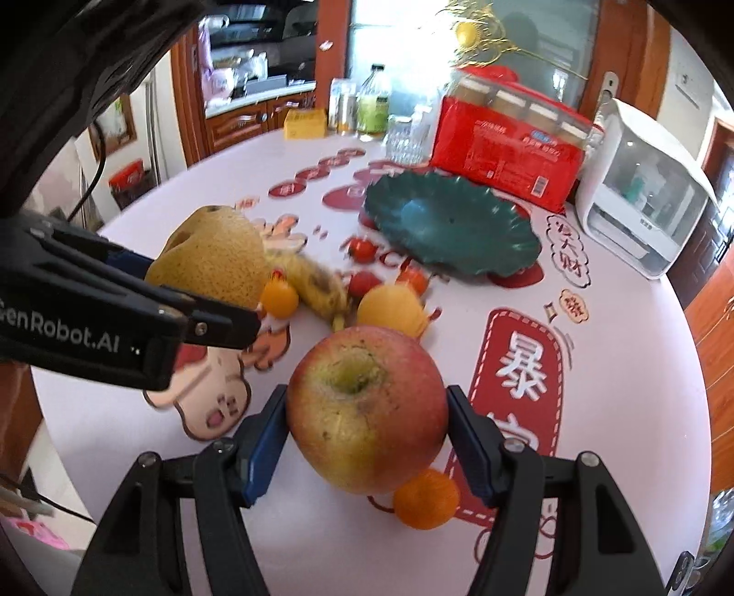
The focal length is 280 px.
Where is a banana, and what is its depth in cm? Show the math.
Pixel: (319, 288)
Endpoints: (298, 296), (324, 268)
Size in the image = sqrt((324 - 298)^2 + (296 - 268)^2) = 38 px
Real size ≈ 3.2 cm
Distance = focal length * real size / size in the image = 280 * 3.2 / 38 = 23.6 cm
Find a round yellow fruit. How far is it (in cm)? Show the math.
Pixel: (279, 299)
Endpoints: (266, 311), (292, 286)
Size in the image = sqrt((292 - 266)^2 + (311 - 286)^2) = 36 px
Real size ≈ 3.1 cm
Distance = focal length * real size / size in the image = 280 * 3.1 / 36 = 24.1 cm
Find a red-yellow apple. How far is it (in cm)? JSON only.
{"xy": [365, 402], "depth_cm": 8.2}
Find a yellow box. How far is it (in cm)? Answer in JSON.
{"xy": [302, 123], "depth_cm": 53.0}
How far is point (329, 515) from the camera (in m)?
0.15
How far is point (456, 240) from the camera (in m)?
0.32
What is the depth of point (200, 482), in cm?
5.4
